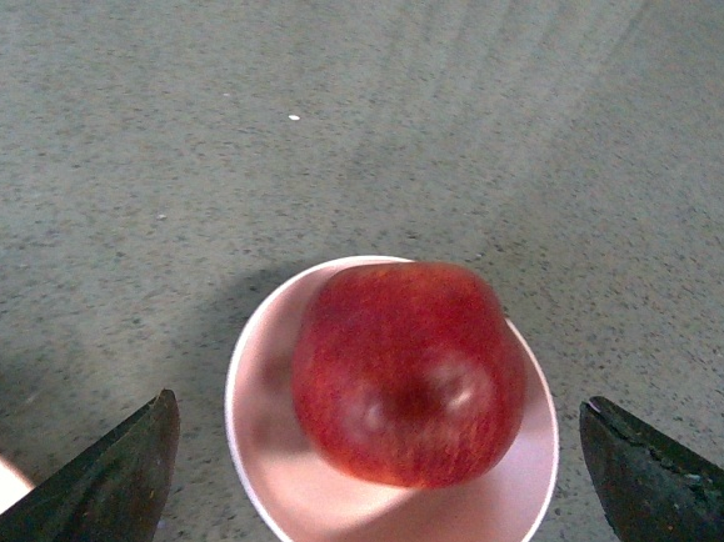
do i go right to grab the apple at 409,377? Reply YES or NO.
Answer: YES.
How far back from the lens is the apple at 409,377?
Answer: 0.140 m.
